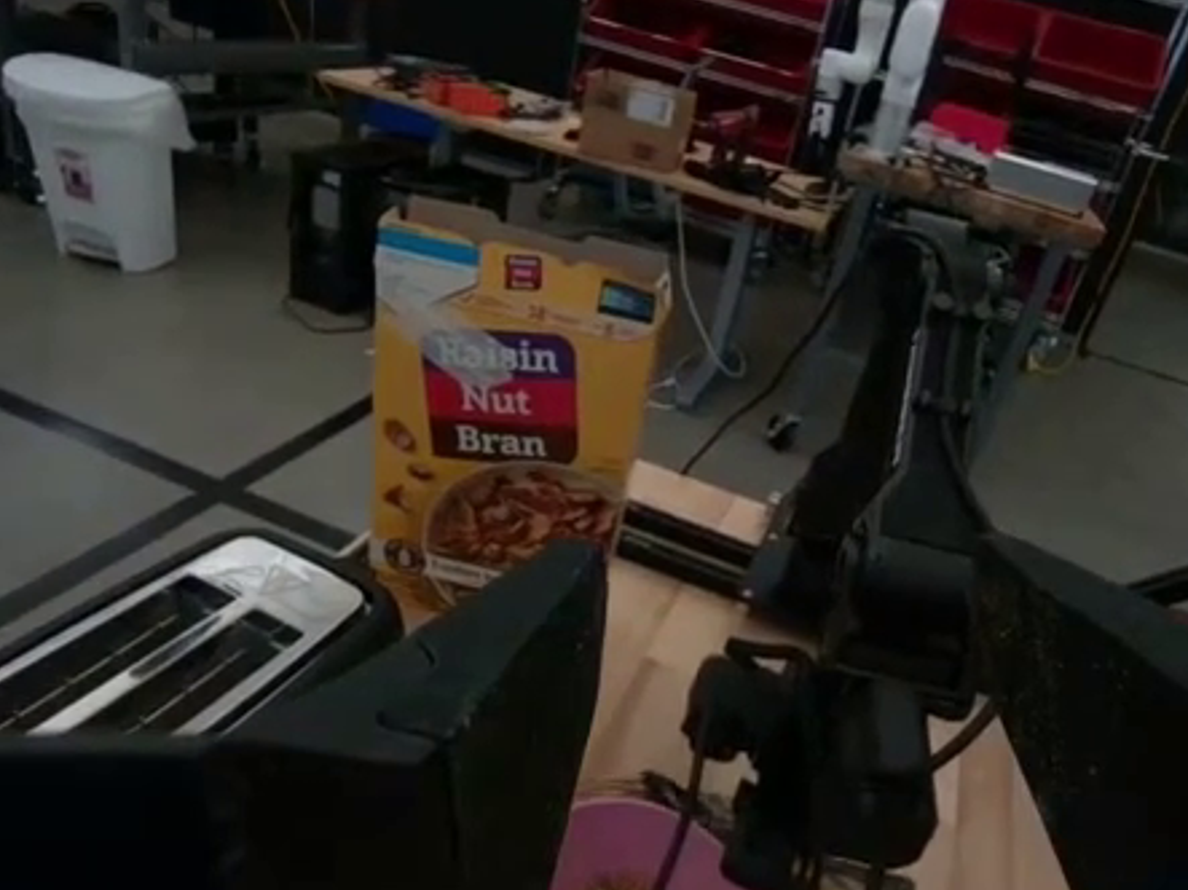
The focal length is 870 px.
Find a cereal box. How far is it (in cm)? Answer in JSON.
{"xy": [524, 312], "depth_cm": 59.5}
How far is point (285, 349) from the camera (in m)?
2.789
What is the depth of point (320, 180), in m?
2.975
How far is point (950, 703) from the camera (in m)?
0.458
